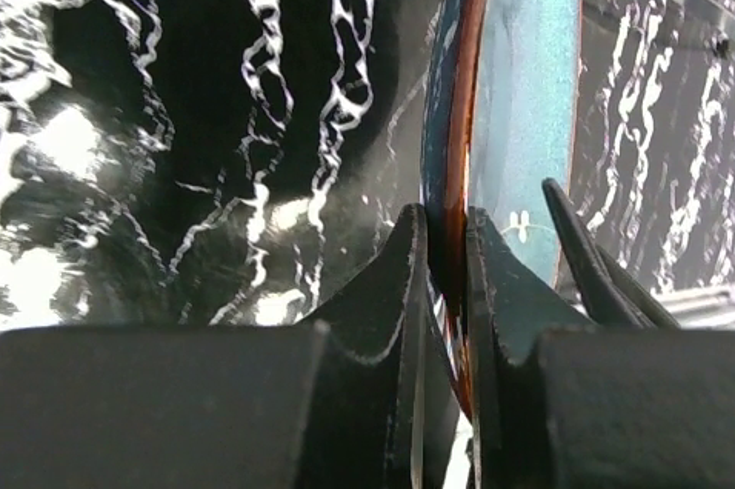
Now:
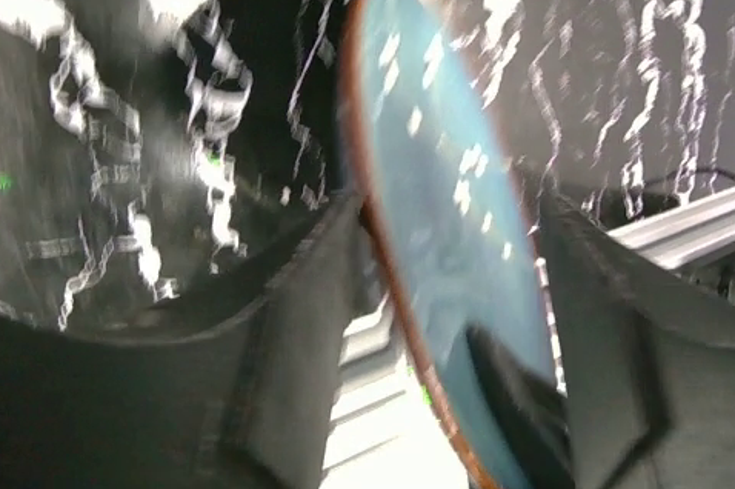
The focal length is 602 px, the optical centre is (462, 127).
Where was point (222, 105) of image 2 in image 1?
[349, 108]
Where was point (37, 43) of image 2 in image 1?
[253, 15]
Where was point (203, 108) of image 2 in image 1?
[337, 106]
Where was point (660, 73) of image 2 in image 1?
[617, 183]
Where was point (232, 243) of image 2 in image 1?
[317, 230]
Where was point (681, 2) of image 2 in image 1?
[639, 132]
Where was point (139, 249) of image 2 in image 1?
[253, 212]
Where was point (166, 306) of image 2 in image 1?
on the gripper
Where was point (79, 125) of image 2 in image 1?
[254, 90]
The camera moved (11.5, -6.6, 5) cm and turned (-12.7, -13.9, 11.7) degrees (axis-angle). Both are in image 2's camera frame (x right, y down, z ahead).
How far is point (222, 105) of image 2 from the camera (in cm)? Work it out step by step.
In image 1: (349, 108)
Lens distortion: small
Corrected for the turn = (349, 108) rotated by (12.7, 13.9, -11.7) degrees = (479, -18)
Parallax in x = 479 − 222 = 257 px
Pixels from centre = 479 − 462 = 17 px
Depth = (focal length × move right − pixels from centre × move ahead) / parallax = (602 × 11.5 − 17 × 5) / 257 = (6923 − 85) / 257 = 6838 / 257 = 26.6 cm
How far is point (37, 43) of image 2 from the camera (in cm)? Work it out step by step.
In image 1: (253, 15)
Lens distortion: small
Corrected for the turn = (253, 15) rotated by (12.7, 13.9, -11.7) degrees = (367, -89)
Parallax in x = 367 − 37 = 330 px
Pixels from centre = 367 − 462 = -95 px
Depth = (focal length × move right − pixels from centre × move ahead) / parallax = (602 × 11.5 − (-95) × 5) / 330 = (6923 − (-475)) / 330 = 7398 / 330 = 22.4 cm
